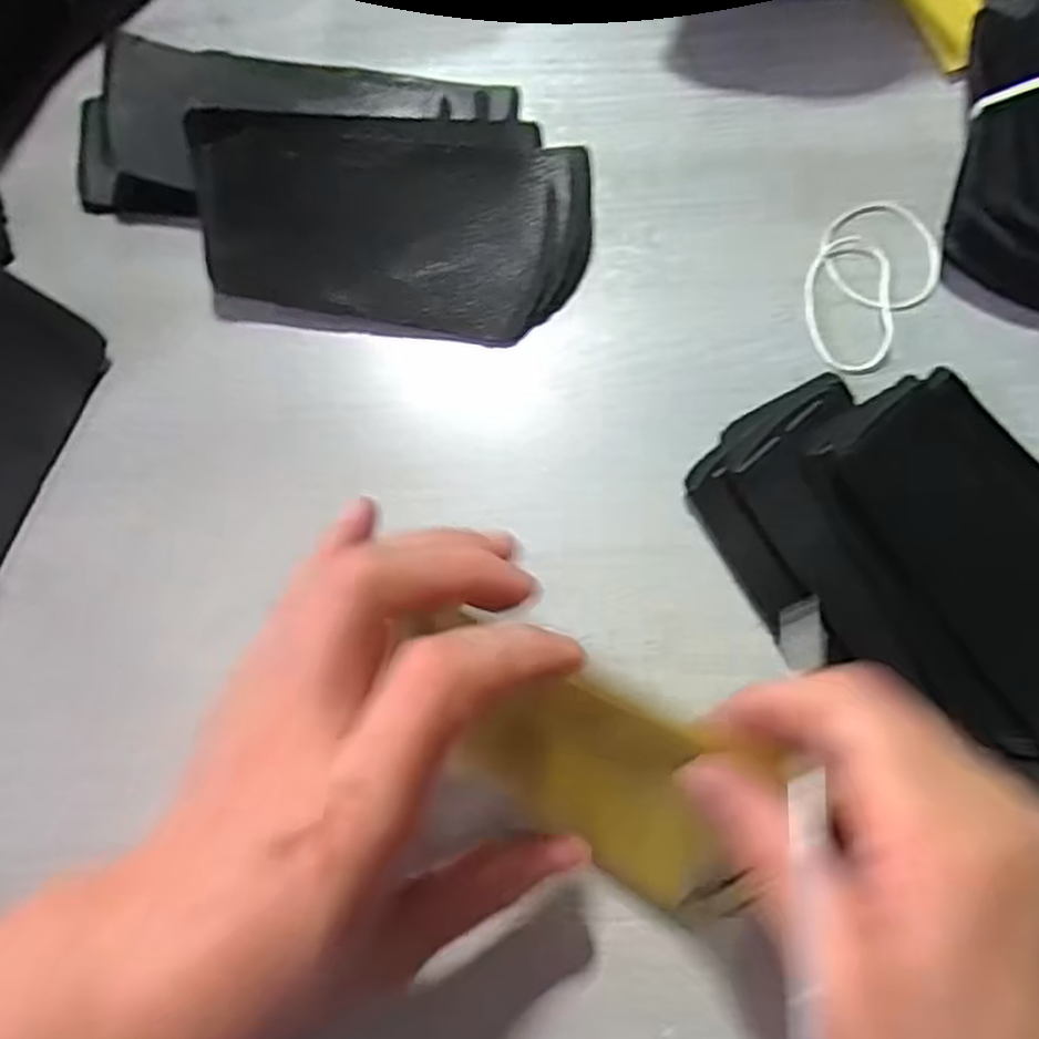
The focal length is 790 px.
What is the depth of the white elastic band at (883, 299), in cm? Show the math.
Edges: (872, 202), (872, 373)
Physical span: about 7.2 cm
Span in the image = 373 - 202 = 171 px
Depth = focal length * physical span / span in the image = 790 * 7.2 / 171 = 33.3 cm
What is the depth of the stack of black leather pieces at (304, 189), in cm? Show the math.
Edges: (76, 164), (593, 237)
Physical span: about 21.5 cm
Span in the image = sqrt((593 - 76)^2 + (237 - 164)^2) = 522 px
Depth = focal length * physical span / span in the image = 790 * 21.5 / 522 = 32.5 cm
